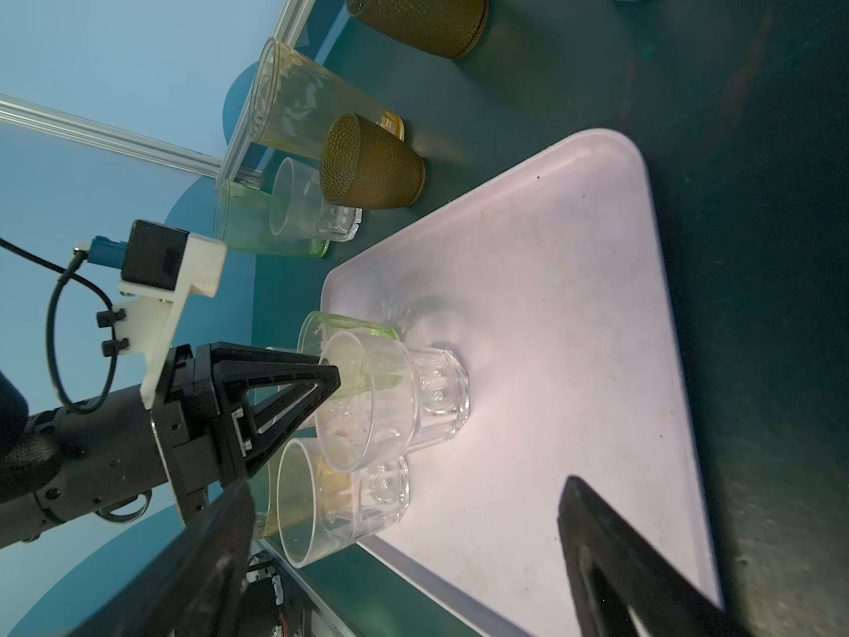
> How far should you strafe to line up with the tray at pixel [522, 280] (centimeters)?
Right by 8 centimeters
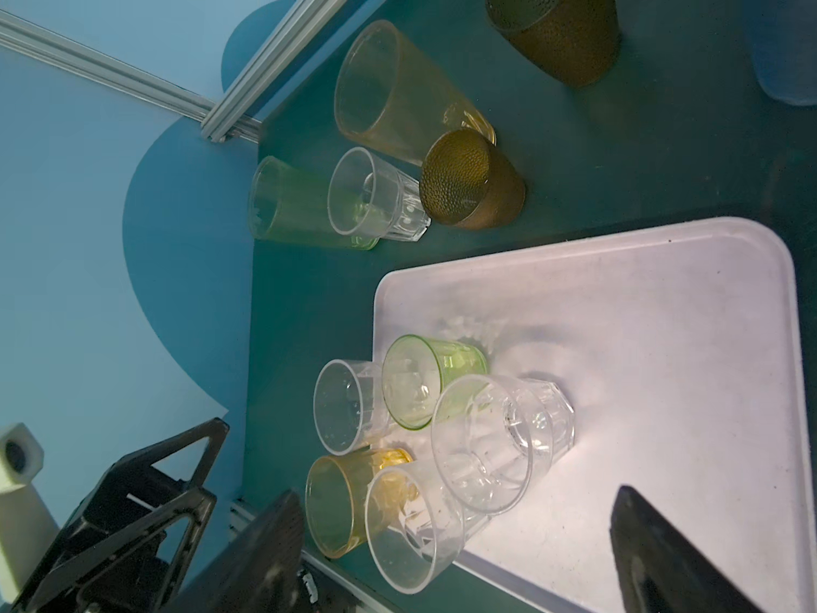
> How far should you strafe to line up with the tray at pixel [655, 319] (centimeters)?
Right by 15 centimeters
